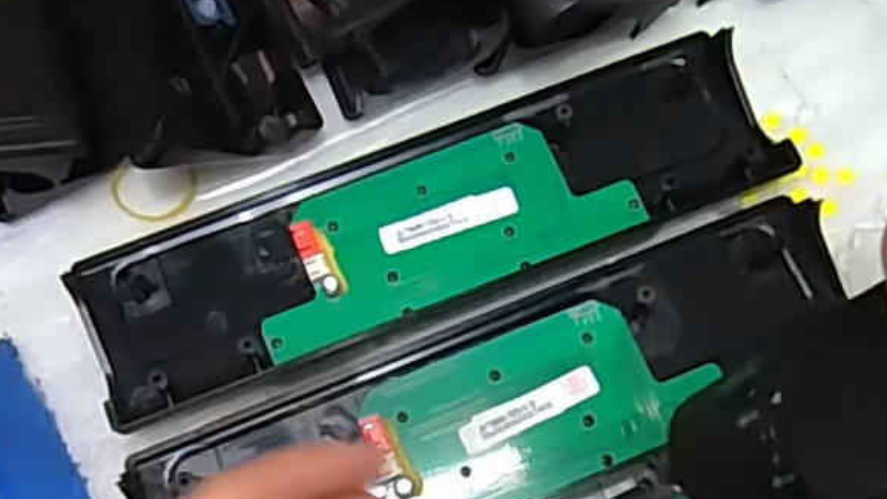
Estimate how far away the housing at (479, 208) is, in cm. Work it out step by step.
Opposite edges: (98, 347), (748, 101)
True span ~ 24.7 cm
Span in pixels = sqrt((748 - 98)**2 + (347 - 101)**2) = 695 px
Focal length ~ 910 px
Depth = focal length * true span / span in pixels = 910 * 24.7 / 695 = 32.3 cm
